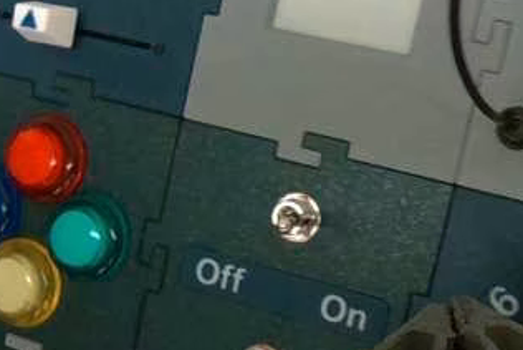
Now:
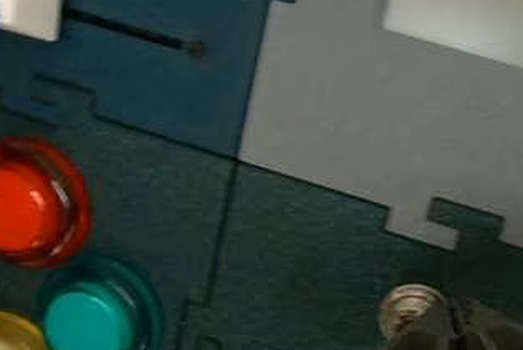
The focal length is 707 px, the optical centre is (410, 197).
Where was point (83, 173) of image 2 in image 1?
[83, 134]
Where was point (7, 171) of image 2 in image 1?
[34, 131]
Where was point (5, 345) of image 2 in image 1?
[22, 259]
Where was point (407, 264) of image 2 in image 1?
[290, 180]
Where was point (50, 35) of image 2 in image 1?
[68, 44]
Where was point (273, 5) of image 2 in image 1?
[206, 18]
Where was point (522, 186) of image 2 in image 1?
[360, 120]
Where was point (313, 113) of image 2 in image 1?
[230, 83]
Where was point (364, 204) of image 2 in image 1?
[262, 141]
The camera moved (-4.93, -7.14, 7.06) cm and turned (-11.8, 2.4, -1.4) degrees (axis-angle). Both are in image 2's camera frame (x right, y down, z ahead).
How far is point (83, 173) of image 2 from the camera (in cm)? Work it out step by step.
Match in image 1: (83, 134)
Lens distortion: small
Corrected for the turn = (83, 134) rotated by (11.8, -2.4, 1.4) degrees = (35, -30)
Disparity in y = -30 - 173 = -203 px
Pixels from centre = -30 - 197 = -227 px
Depth = (focal length * move down - pixels from centre * move ahead) / disparity = (707 * (-7.14) - (-227) * 7.06) / (-203) = (-5047.98 - (-1602.62)) / (-203) = -3445.36 / (-203) = 17.0 cm
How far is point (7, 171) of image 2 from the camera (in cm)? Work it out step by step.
Match in image 1: (34, 131)
Lens distortion: small
Corrected for the turn = (34, 131) rotated by (11.8, -2.4, 1.4) degrees = (-19, -35)
Disparity in y = -35 - 171 = -206 px
Pixels from centre = -35 - 197 = -232 px
Depth = (focal length * move down - pixels from centre * move ahead) / disparity = (707 * (-7.14) - (-232) * 7.06) / (-206) = (-5047.98 - (-1637.92)) / (-206) = -3410.06 / (-206) = 16.6 cm
